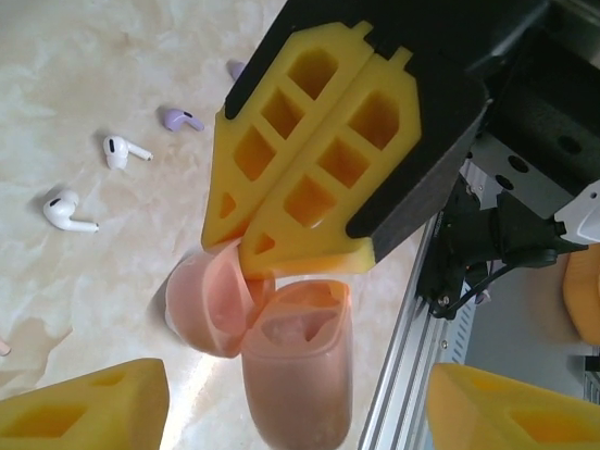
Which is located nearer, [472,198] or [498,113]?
[498,113]

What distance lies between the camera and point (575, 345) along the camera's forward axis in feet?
2.53

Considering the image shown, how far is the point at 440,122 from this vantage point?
0.08 metres

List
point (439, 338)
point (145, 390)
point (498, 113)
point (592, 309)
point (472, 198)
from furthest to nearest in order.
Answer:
1. point (592, 309)
2. point (472, 198)
3. point (439, 338)
4. point (498, 113)
5. point (145, 390)

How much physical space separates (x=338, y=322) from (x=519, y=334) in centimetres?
64.3

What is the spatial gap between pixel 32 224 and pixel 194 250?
4.13 inches

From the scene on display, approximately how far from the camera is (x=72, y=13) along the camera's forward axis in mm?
285

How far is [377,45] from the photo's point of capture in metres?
0.09

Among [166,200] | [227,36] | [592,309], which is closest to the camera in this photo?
[166,200]

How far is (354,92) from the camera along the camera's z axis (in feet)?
0.30

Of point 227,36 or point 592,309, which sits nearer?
point 227,36

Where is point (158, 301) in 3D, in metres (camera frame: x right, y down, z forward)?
(-0.096, 0.052, 0.288)

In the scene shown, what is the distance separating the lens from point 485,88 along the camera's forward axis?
8.1 centimetres

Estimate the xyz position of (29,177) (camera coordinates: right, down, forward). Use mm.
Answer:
(-161, -28, 250)

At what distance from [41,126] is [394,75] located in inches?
9.82

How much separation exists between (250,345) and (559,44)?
91 mm

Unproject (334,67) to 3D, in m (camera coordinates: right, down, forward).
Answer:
(0.008, -0.036, 0.097)

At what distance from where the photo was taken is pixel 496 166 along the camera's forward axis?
5.20 inches

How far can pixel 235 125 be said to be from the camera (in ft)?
0.35

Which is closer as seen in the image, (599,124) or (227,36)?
(599,124)

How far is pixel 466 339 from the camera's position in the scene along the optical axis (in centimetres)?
53.2

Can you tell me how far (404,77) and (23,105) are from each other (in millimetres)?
256

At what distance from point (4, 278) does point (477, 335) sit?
1.704ft
